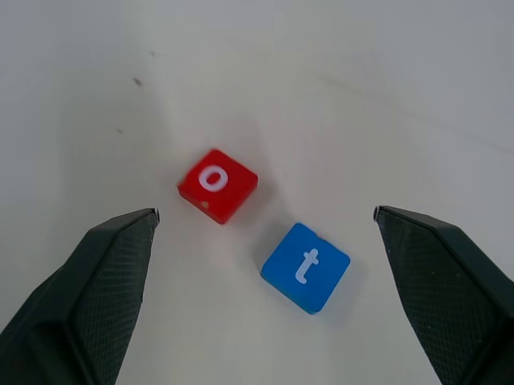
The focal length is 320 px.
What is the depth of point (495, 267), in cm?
6.4
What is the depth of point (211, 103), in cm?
19.7
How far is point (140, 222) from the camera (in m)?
0.088
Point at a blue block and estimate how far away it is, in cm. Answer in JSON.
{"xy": [306, 268], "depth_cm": 14.7}
